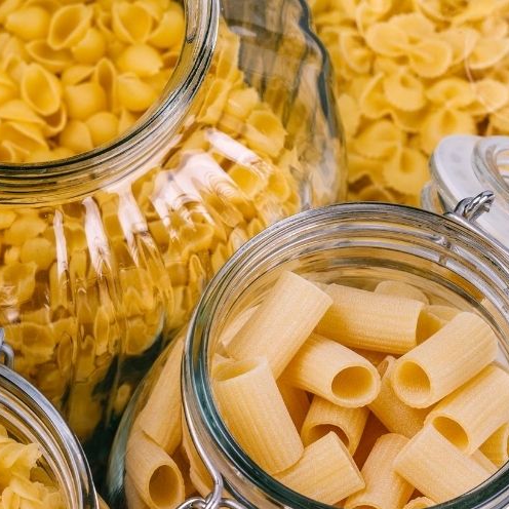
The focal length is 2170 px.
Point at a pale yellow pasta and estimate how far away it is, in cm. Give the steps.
Pixel: (331, 374)
Opposite edges: (289, 359), (378, 388)
Size in pixels = √((378 - 289)² + (388 - 359)²) = 94 px
Real size ≈ 2.5 cm
Distance from the camera = focal length · real size / size in pixels = 2170 · 2.5 / 94 = 57.7 cm
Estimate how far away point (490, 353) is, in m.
0.580
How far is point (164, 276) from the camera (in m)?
0.627
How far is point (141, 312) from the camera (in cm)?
62.9
